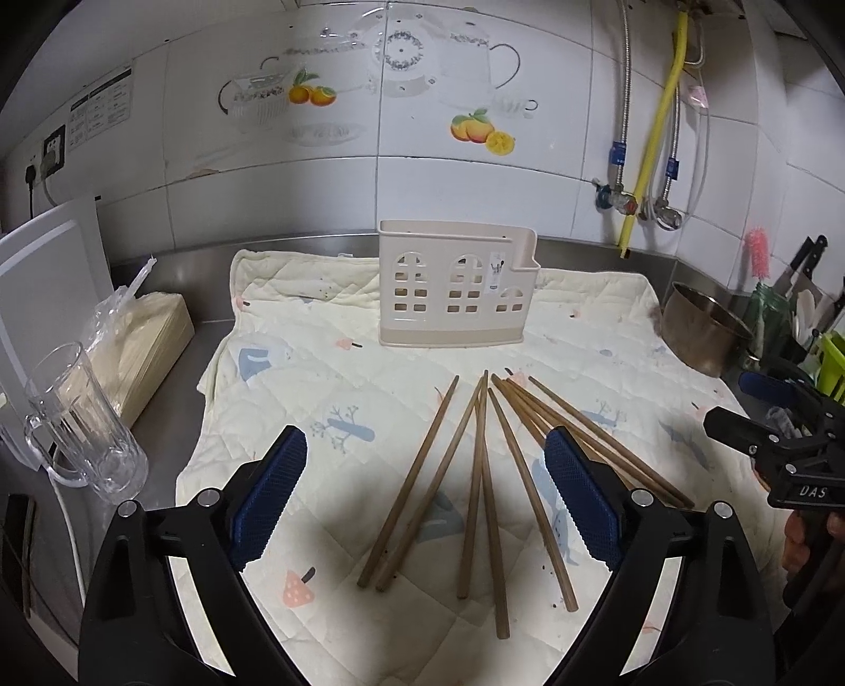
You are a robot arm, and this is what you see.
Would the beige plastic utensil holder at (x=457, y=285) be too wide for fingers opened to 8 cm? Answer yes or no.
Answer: yes
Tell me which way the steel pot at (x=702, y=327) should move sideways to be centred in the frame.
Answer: left
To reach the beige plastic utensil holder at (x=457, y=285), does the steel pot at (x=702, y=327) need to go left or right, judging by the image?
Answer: left
